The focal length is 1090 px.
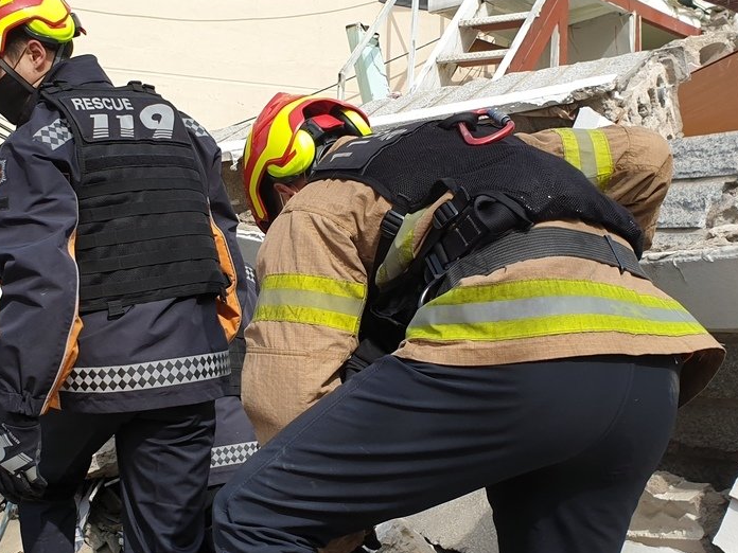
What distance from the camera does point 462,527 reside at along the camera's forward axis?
3.45 metres

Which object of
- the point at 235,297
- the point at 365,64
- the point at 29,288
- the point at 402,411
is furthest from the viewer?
the point at 365,64

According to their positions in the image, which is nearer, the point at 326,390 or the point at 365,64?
the point at 326,390

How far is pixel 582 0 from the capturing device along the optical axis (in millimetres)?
8781

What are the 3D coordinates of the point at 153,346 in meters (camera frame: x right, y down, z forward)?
(-0.58, 0.19, 2.91)

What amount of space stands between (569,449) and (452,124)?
2.31ft

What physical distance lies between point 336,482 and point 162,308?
113cm

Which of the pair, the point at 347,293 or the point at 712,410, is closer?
the point at 347,293

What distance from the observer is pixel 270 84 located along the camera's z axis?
848 centimetres

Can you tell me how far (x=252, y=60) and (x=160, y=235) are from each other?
18.5ft

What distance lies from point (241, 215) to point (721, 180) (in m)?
2.63

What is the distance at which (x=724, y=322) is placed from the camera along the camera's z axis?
122 inches

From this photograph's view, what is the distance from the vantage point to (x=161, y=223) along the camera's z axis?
2.99 meters

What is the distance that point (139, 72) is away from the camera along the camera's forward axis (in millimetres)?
7652

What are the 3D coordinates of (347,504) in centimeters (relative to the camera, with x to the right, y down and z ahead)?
(-4, 42, 200)

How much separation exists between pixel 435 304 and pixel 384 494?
0.36m

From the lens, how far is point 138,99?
3.10 metres

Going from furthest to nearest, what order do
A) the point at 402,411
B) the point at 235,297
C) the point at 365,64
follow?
the point at 365,64 > the point at 235,297 > the point at 402,411

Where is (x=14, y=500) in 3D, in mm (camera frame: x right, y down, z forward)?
(-1048, 663, 3154)

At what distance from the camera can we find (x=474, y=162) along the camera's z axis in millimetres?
2170

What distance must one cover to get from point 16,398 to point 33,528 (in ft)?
2.41

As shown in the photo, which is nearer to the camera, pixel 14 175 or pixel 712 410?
pixel 14 175

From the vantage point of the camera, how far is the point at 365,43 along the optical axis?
24.8ft
